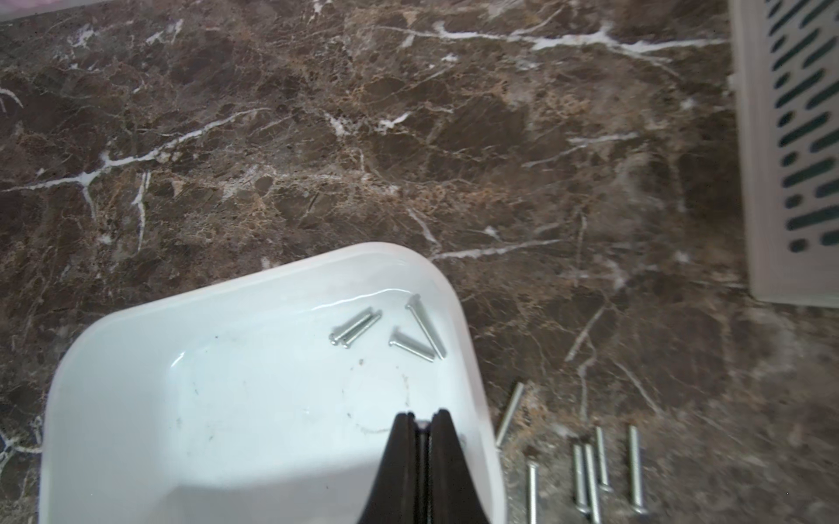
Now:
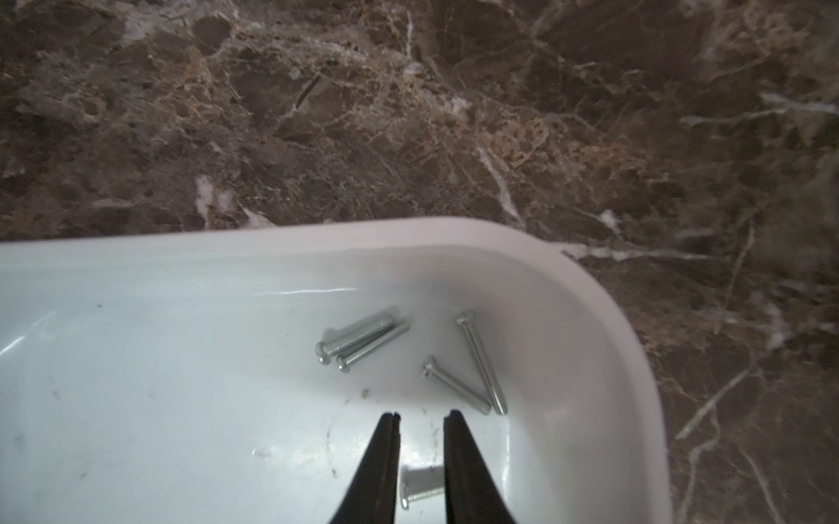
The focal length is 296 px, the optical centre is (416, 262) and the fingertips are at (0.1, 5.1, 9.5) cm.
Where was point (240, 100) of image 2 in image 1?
[280, 214]
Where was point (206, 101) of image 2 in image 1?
[263, 219]
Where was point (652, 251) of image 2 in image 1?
[521, 244]
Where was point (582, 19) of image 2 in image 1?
[453, 128]
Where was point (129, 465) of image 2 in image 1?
[236, 428]
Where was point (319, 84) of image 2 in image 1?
[319, 196]
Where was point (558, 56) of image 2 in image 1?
[443, 150]
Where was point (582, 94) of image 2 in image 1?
[461, 166]
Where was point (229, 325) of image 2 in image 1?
[282, 334]
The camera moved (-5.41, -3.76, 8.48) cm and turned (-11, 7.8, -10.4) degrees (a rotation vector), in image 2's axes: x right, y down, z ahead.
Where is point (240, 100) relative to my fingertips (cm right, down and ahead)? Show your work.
Same point in image 1: (280, 214)
Lens distortion: small, but non-square pixels can throw off triangulation
Depth ≈ 13.1 cm
Right of the camera ≈ -7.8 cm
Down from the camera ≈ -6.7 cm
From the fingertips = (right, down, depth) − fingertips = (-7.8, -6.7, 13.1) − (0.1, 5.1, 9.5) = (-7.9, -11.8, 3.6) cm
Between the fingers? no
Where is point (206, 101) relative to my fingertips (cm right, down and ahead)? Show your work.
Same point in image 1: (263, 219)
Lens distortion: small, but non-square pixels can throw off triangulation
Depth ≈ 13.1 cm
Right of the camera ≈ -9.3 cm
Down from the camera ≈ -6.7 cm
From the fingertips = (right, down, depth) − fingertips = (-9.3, -6.7, 13.1) − (0.1, 5.1, 9.5) = (-9.4, -11.8, 3.6) cm
Between the fingers? no
